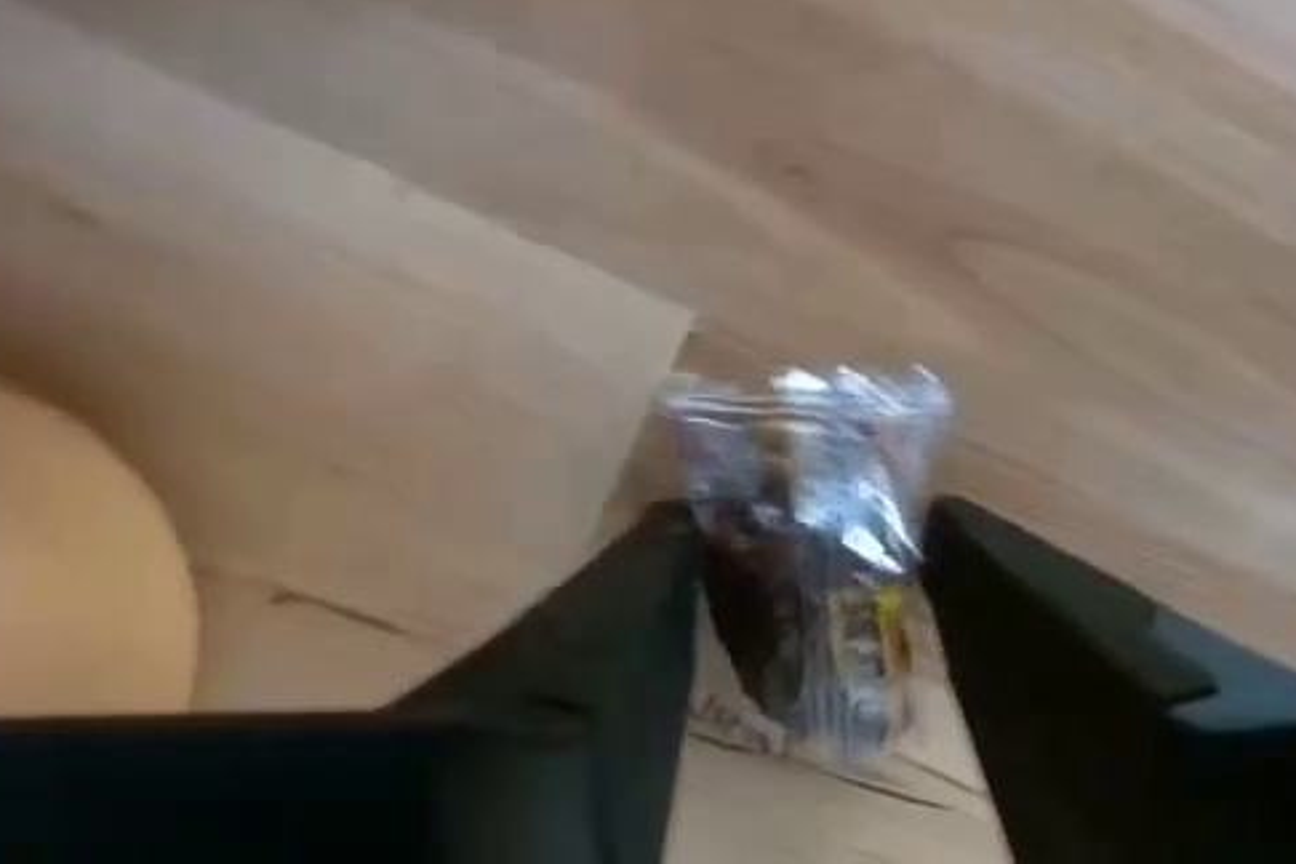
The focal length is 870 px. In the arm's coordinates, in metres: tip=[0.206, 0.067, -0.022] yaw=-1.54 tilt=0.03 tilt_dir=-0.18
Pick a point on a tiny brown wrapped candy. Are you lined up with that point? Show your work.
Tiny brown wrapped candy: pixel (806, 545)
Where the gripper would land: (832, 532)
Offset right in the picture ≈ -0.004 m
Offset up in the picture ≈ 0.005 m
Picture right, in the arm's axes = (cos(yaw), sin(yaw)) = (cos(-1.54), sin(-1.54)) = (0.031, -1.000)
Picture up, in the arm's axes = (-sin(yaw), cos(yaw)) = (1.000, 0.031)
Move = offset right × picture right + offset up × picture up = -0.004 × (0.031, -1.000) + 0.005 × (1.000, 0.031) = (0.005, 0.004) m
Goal = tip + move = (0.206, 0.067) + (0.005, 0.004) = (0.211, 0.071) m
Distance to move = √(0.005² + 0.004²) = 0.006 m
Lined up (within 0.02 m)? 0.006 < 0.02, so yes
